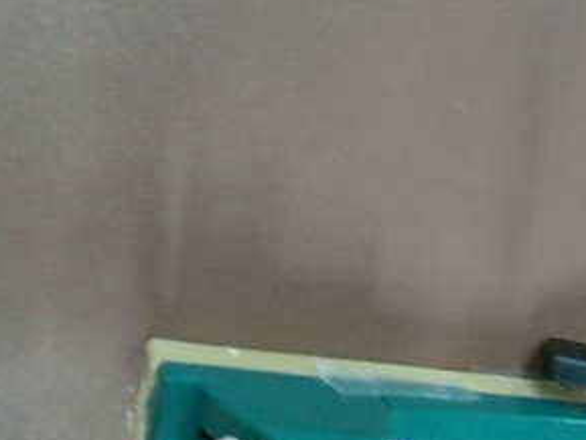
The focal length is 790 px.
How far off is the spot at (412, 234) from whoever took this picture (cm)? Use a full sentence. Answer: In this image, the depth of the spot at (412, 234) is roughly 20.4 centimeters.
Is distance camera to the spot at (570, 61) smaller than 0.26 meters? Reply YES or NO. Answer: YES.
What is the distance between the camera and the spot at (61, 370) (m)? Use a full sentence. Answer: The distance from the camera to the spot at (61, 370) is 0.190 meters.
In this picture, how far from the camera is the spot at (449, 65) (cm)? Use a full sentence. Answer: Measured from the camera, the spot at (449, 65) is 19.8 centimeters away.
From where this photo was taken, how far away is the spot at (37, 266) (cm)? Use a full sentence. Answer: In this image, the depth of the spot at (37, 266) is roughly 18.5 centimeters.
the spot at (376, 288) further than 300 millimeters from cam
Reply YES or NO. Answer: NO.
